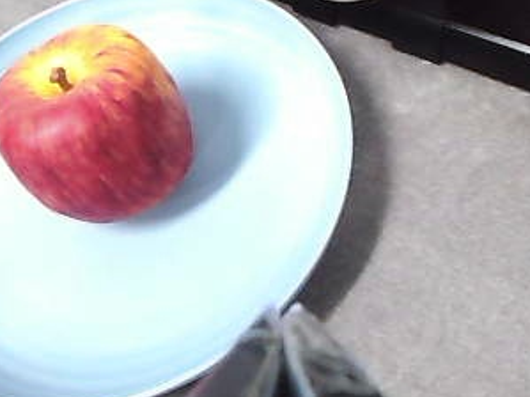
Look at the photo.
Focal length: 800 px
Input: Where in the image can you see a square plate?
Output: I can't answer that: there isn't a square plate in the photo.
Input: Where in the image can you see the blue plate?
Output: (236, 236)
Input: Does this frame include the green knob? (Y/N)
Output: N
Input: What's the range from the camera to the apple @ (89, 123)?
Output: Around 10.8 inches.
